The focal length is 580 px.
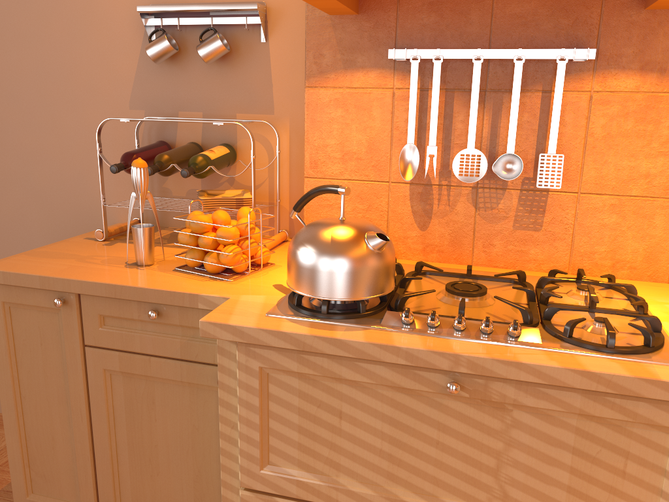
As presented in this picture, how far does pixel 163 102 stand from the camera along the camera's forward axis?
6.35ft

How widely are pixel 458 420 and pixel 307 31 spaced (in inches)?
43.4

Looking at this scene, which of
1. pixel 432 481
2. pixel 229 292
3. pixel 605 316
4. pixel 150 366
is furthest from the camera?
pixel 150 366

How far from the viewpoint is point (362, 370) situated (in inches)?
44.6

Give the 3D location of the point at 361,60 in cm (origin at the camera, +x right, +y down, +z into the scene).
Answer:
(7, -52, 158)

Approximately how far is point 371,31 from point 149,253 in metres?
0.84

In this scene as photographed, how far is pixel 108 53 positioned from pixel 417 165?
114 centimetres

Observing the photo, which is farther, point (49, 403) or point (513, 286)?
point (49, 403)

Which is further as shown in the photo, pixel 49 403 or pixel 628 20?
pixel 49 403

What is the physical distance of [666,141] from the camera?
1432 mm

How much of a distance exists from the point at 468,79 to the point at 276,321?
2.73 feet

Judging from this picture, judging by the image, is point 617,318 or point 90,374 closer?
point 617,318

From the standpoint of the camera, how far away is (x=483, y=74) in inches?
59.4

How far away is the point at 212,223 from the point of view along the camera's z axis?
148 centimetres

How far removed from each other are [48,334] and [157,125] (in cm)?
79

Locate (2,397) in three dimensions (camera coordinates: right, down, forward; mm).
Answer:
(-927, 408, 1619)

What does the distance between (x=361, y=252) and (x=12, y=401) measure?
44.3 inches

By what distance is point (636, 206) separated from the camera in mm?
1485

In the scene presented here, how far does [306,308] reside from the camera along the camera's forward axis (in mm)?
1221

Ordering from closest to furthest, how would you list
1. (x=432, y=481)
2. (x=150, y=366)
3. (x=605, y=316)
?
(x=432, y=481) < (x=605, y=316) < (x=150, y=366)

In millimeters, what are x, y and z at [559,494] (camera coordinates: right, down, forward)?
(425, 460, 1095)

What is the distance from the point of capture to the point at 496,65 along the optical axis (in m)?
1.50

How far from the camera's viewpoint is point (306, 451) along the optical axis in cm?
123
